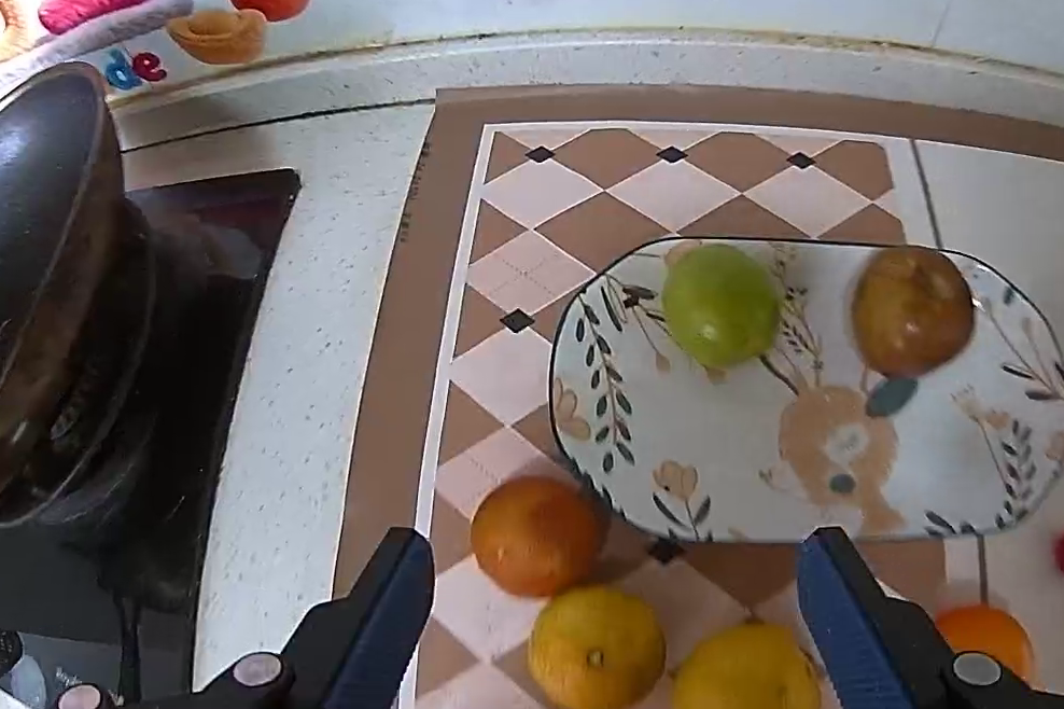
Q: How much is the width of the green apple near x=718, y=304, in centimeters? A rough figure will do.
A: approximately 6 cm
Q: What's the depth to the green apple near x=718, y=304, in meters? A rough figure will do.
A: approximately 0.29 m
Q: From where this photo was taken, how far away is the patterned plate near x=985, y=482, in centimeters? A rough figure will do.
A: approximately 30 cm
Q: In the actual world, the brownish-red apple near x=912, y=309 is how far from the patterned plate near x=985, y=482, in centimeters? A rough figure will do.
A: approximately 10 cm
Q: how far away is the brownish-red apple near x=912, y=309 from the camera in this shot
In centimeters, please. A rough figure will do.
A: approximately 28 cm
